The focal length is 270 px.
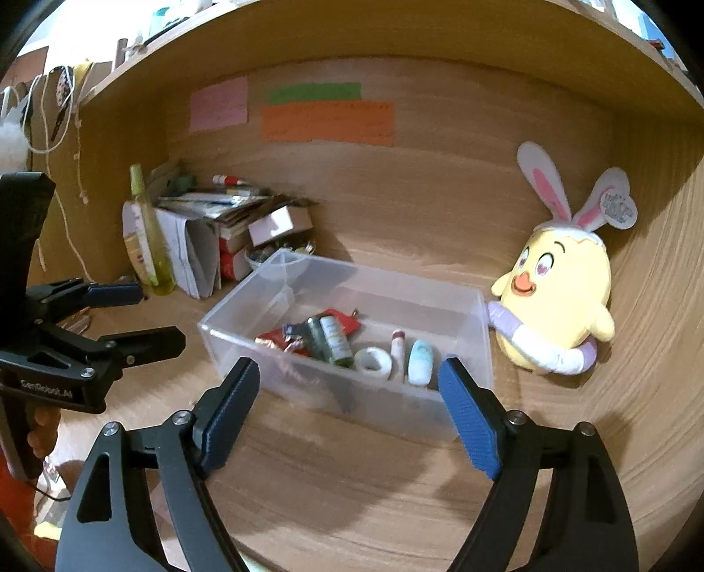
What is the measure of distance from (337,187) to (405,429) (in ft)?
1.087

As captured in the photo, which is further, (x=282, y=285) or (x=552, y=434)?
(x=282, y=285)

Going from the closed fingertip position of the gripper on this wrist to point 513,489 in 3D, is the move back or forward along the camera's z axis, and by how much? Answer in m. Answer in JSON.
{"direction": "back", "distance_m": 0.086}

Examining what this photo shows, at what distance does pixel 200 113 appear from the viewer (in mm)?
373

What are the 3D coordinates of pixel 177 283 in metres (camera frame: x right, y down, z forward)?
(-0.284, -0.018, 0.397)

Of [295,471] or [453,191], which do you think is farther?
[453,191]

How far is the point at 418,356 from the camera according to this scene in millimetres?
279

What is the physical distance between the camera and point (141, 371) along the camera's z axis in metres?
0.256

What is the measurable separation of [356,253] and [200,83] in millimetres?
442

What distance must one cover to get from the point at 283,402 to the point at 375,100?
1.251 ft

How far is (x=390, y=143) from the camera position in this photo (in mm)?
325

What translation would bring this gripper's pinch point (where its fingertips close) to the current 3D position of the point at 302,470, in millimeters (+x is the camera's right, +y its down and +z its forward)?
(-39, 113, 65)

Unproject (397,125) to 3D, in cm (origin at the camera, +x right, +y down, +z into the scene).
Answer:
(6.7, -22.3, 30.8)

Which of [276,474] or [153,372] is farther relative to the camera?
[153,372]

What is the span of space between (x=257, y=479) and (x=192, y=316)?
25.5cm

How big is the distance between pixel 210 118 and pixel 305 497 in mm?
566

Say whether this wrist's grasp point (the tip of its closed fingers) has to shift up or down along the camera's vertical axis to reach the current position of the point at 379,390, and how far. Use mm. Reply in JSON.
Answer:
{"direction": "down", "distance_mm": 35}

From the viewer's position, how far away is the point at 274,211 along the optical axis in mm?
362

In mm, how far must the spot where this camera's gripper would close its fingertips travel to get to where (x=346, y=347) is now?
126

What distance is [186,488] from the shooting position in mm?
44

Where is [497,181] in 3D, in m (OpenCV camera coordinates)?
(0.200, -0.149, 0.300)

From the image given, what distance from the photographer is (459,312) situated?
1.026 feet

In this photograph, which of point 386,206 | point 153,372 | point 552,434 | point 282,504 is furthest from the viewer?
point 386,206

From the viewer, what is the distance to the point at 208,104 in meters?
0.360

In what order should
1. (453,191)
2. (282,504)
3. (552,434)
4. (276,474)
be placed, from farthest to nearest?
(453,191), (276,474), (282,504), (552,434)

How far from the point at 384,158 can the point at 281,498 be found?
403mm

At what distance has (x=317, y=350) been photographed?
9.98 inches
